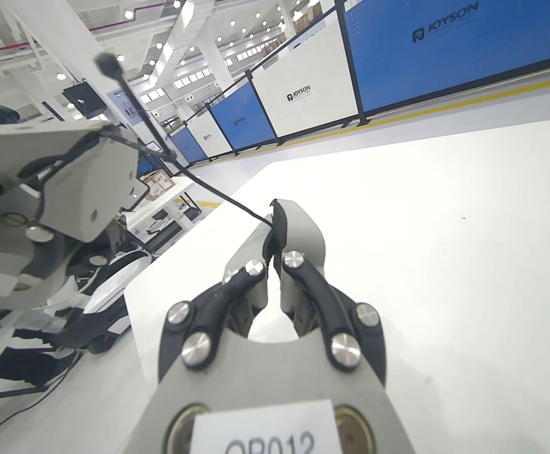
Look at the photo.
How far back from the lens is the point at 421,362?
The photo places the point at 421,362 at a depth of 0.5 feet.

Which of the point at 109,316 and the point at 195,142 is at the front, depth-wise?
From the camera's viewpoint, the closer of the point at 109,316 and the point at 195,142 is the point at 109,316.

I need to know: is the point at 90,198 nearer the camera than the point at 164,55 is? True or false?
true

